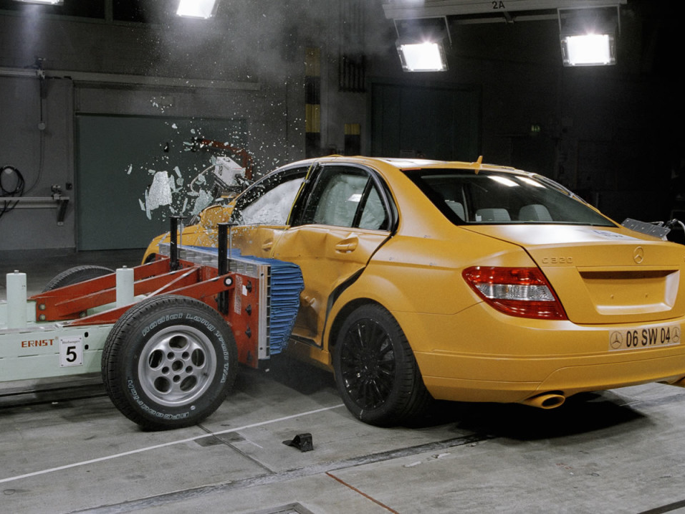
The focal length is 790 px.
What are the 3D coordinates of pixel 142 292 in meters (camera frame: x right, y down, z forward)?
(-1.34, 0.24, 5.30)

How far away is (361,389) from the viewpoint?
440 centimetres

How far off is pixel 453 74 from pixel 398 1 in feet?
27.1

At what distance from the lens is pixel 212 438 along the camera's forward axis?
165 inches

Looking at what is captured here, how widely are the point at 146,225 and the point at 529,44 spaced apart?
10.8 meters

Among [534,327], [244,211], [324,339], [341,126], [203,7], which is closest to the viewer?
[534,327]

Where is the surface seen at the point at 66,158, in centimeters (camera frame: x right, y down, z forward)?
(-495, -177, 1415)

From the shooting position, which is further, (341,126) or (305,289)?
(341,126)

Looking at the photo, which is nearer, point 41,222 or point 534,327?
point 534,327

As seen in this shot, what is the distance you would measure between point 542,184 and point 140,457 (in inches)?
116

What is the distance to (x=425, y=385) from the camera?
404 centimetres

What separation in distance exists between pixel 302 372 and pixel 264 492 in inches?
92.0

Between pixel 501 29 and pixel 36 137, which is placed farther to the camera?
pixel 501 29

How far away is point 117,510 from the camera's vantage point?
3210 millimetres

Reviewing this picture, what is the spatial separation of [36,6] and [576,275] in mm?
12530

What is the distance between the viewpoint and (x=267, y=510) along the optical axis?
324 centimetres

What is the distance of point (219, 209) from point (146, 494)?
3050 millimetres

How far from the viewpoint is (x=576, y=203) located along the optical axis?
4.92 m

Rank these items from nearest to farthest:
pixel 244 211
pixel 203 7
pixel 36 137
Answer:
pixel 244 211
pixel 203 7
pixel 36 137

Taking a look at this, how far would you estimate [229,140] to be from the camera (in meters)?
15.7

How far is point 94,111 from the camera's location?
47.2 ft

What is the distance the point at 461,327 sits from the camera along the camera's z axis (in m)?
3.86

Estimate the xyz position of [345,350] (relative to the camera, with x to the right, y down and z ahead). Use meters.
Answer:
(0.02, 0.54, 4.49)
